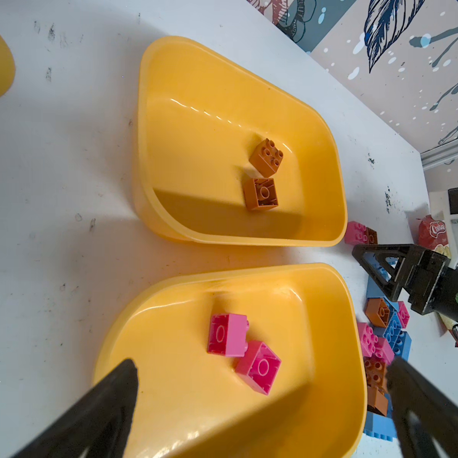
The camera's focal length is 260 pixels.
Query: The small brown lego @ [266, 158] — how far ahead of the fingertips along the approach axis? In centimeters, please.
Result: Around 25 centimetres forward.
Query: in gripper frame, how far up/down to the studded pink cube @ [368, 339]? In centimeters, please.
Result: Shift 21 centimetres down.
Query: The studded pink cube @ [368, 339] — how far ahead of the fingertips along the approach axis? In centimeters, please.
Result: Around 19 centimetres forward.
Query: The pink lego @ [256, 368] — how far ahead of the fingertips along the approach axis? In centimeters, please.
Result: Around 9 centimetres forward.
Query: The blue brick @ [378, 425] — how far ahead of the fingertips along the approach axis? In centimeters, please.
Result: Around 12 centimetres forward.
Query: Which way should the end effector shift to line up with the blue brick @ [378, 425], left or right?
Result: Looks like right.
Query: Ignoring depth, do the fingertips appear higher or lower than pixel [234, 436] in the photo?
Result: In the photo, the fingertips appear higher than pixel [234, 436].
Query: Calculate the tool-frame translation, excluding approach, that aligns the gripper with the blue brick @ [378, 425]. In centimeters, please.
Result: Move the gripper 15 centimetres right and 27 centimetres down.
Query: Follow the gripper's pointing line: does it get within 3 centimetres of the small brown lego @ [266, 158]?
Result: Yes
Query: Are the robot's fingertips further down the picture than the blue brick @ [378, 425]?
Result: No.
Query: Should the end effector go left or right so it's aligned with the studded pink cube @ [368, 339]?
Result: Right, judging by the image.
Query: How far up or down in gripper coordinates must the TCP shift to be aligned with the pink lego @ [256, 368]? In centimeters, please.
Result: The up/down offset of the pink lego @ [256, 368] from the tool axis, in the tool frame, is 13 centimetres down.
